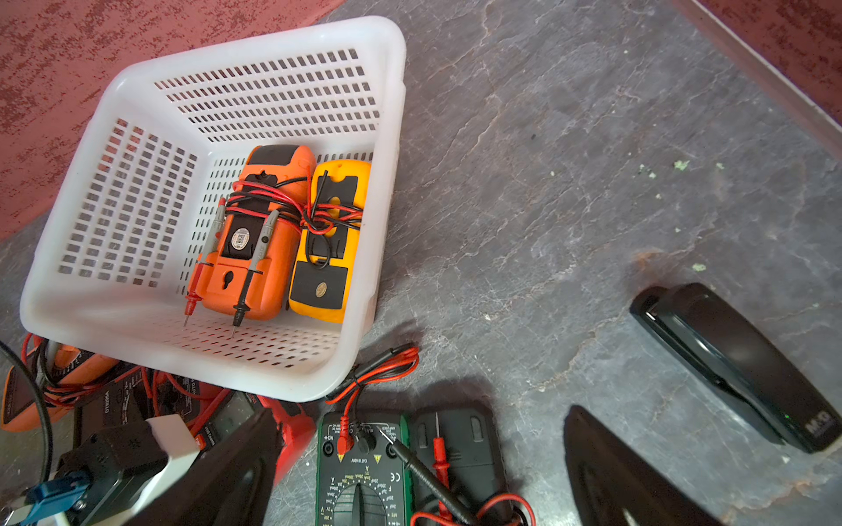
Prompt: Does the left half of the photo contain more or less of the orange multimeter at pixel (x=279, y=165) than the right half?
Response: more

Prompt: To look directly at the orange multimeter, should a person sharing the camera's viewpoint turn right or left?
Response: left

